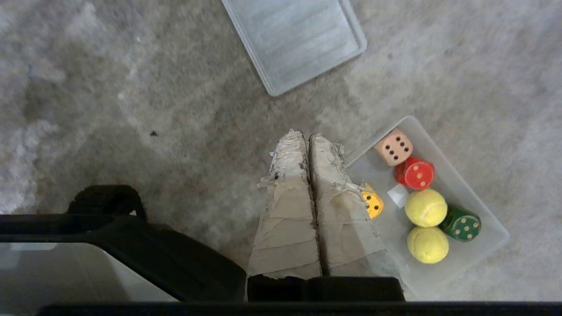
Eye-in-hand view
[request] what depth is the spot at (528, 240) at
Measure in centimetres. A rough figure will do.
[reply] 51 centimetres.
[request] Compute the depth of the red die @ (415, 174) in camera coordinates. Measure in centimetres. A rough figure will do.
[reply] 45 centimetres.
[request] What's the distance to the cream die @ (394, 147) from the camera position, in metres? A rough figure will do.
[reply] 0.45 metres.
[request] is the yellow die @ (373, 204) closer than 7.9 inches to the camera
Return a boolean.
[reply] False
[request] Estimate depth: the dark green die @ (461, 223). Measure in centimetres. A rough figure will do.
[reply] 46 centimetres.
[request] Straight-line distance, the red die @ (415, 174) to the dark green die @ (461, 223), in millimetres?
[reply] 117 millimetres.
